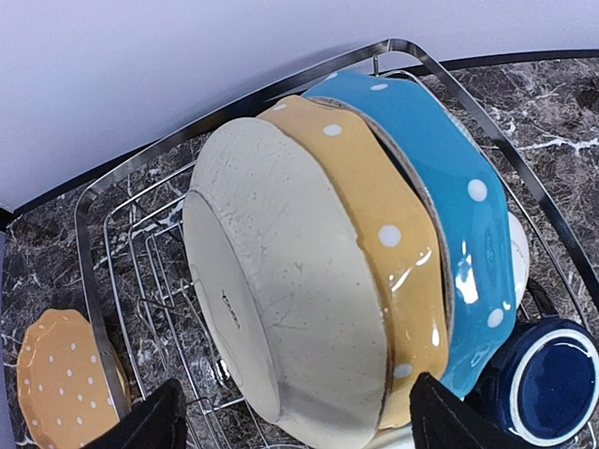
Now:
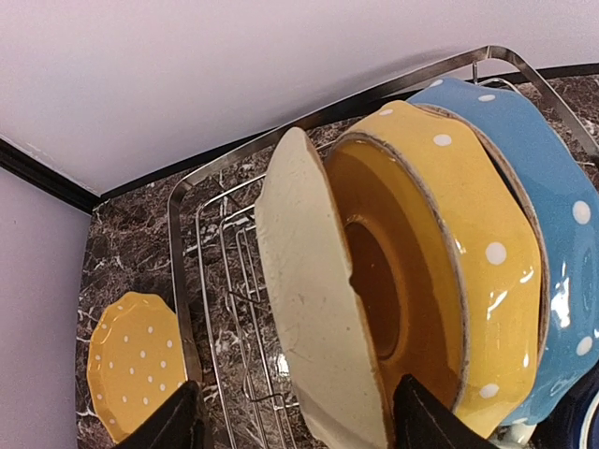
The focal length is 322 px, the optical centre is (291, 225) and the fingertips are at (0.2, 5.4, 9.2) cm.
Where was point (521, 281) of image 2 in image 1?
[419, 262]
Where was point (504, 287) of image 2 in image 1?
[402, 269]
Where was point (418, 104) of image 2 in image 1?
[312, 97]
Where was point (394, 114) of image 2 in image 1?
[287, 108]
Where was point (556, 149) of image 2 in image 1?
[449, 132]
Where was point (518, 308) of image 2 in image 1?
[419, 288]
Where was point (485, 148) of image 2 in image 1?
[375, 135]
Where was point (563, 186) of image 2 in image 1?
[457, 167]
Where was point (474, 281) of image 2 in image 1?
[371, 264]
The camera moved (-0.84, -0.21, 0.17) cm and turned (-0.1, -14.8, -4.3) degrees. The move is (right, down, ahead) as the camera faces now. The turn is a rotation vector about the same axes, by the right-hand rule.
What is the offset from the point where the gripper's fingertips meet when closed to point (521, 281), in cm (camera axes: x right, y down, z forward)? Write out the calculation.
In image 1: (419, 262)
Lens distortion: too large to triangulate
Depth by eye ~ 8.0 cm
Right of the camera ~ 7.0 cm
Down from the camera ~ 1.7 cm
Offset = (right, down, depth) - fingertips = (7.0, 1.7, 8.0) - (0.2, 5.4, 9.2) = (6.8, -3.7, -1.2) cm
Would the fingertips close on that exact spot? no
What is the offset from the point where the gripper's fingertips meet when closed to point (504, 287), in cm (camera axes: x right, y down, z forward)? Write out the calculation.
In image 1: (402, 269)
Lens distortion: too large to triangulate
Depth by eye ~ 8.1 cm
Right of the camera ~ 6.4 cm
Down from the camera ~ 1.9 cm
Offset = (right, down, depth) - fingertips = (6.4, 1.9, 8.1) - (0.2, 5.4, 9.2) = (6.2, -3.5, -1.1) cm
Would the fingertips close on that exact spot? no
